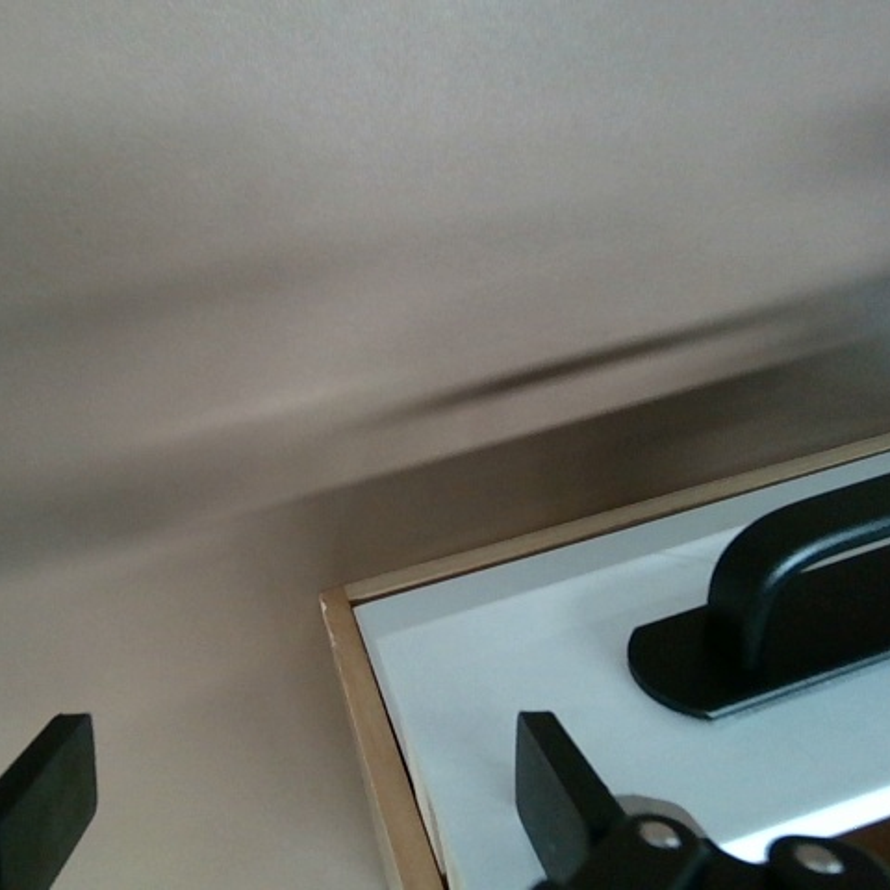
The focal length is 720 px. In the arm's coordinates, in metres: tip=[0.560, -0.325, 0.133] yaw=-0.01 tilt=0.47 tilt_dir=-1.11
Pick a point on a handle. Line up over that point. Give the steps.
Handle: at (813, 594)
Where the gripper would land: (245, 441)
Offset right in the picture: about 0.199 m
Offset up in the picture: about -0.043 m
Picture right, in the arm's axes = (cos(yaw), sin(yaw)) = (cos(-0.01), sin(-0.01)) = (1.000, -0.010)
Picture up, in the arm's axes = (-sin(yaw), cos(yaw)) = (0.010, 1.000)
Move = offset right * picture right + offset up * picture up = 0.199 * (1.000, -0.010) + (-0.043) * (0.010, 1.000) = (0.199, -0.045) m
Target = tip + move = (0.560, -0.325) + (0.199, -0.045) = (0.759, -0.370) m
Length of the move = sqrt(0.199^2 + (-0.045)^2) = 0.204 m
Lined up before the move (within 0.02 m)? 0.204 >= 0.02, so no
